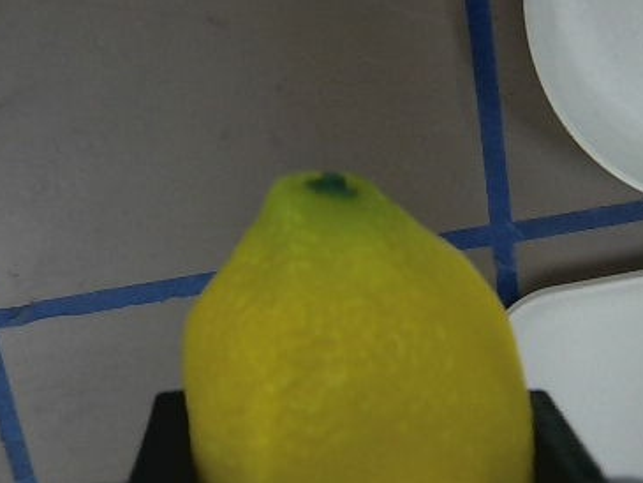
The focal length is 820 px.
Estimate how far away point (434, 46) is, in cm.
34.3
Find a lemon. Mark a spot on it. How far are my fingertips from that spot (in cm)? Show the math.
Where the fingertips would meet: at (351, 432), depth ~ 16.0 cm
Lemon: at (360, 401), depth ~ 12.6 cm
Ahead = object depth - fingertip depth = 12.6 - 16.0 = -3.4 cm
Right of the fingertips ~ -0.1 cm
Down from the fingertips ~ -1.7 cm
Total distance = sqrt(ahead**2 + right**2 + down**2) = sqrt((-3.4)**2 + (-0.1)**2 + (-1.7)**2) = 3.8 cm
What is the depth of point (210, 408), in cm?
13.4
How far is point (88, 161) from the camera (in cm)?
35.0
